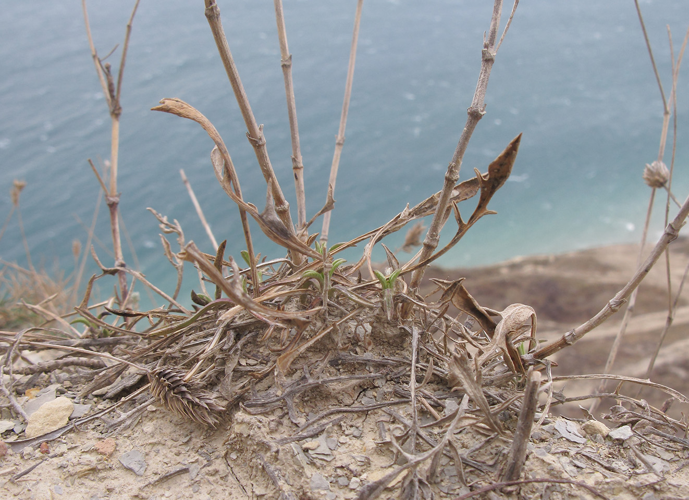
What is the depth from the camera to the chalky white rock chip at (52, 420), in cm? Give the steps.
Edges: (25, 429), (73, 408)
Physical span parallel to the image plane ≈ 2.9 cm
Span in the image = sqrt((73 - 25)^2 + (429 - 408)^2) = 52 px
Focal length ≈ 590 px
Distance = focal length * physical span / span in the image = 590 * 2.9 / 52 = 32.9 cm
